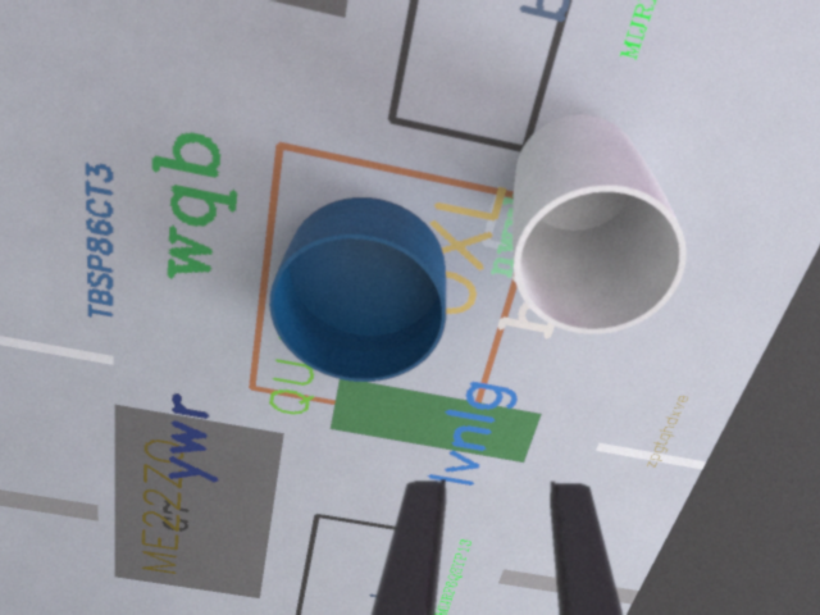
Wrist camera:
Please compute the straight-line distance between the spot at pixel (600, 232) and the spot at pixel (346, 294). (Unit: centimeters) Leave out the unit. 7.8
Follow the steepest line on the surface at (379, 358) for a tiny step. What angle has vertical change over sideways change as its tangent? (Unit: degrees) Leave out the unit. 88
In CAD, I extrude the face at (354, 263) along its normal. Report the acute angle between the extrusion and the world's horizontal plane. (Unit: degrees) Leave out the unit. 90
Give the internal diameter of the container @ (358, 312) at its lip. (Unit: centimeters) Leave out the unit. 4.7
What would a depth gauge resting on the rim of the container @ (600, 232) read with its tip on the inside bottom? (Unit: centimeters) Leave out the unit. 4.6
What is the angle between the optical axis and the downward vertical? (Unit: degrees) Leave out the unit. 33
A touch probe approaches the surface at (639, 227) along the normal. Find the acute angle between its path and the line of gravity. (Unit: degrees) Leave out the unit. 86
